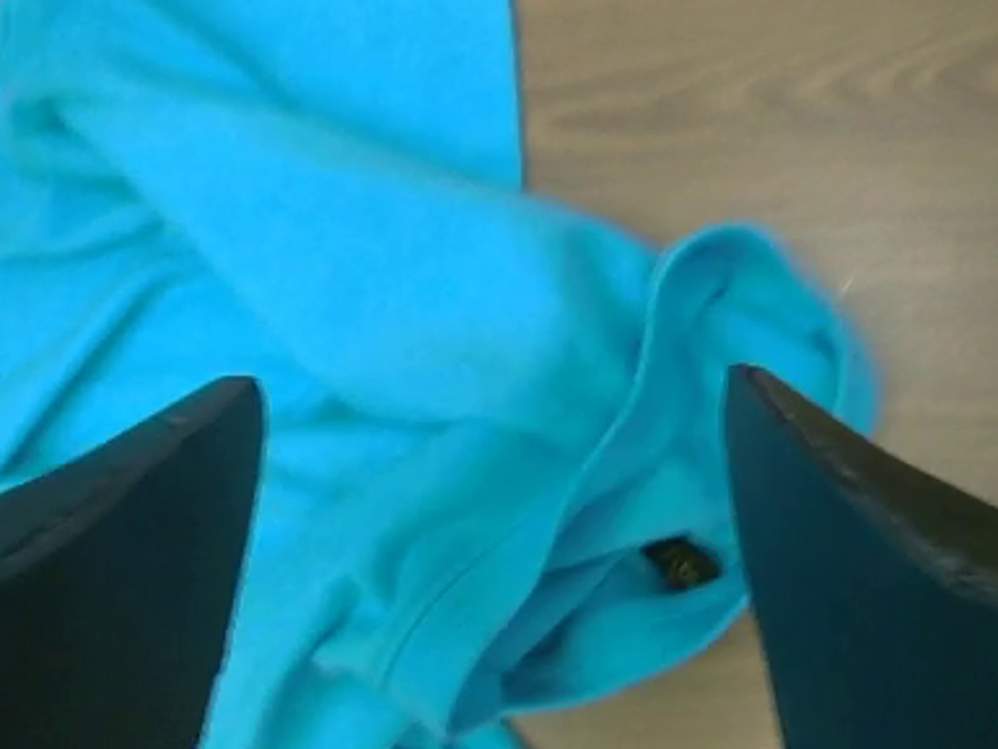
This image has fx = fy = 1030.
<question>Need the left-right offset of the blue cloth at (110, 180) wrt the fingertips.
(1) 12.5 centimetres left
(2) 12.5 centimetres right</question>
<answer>1</answer>
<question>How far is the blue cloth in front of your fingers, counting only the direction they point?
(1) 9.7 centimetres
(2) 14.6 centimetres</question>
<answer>2</answer>
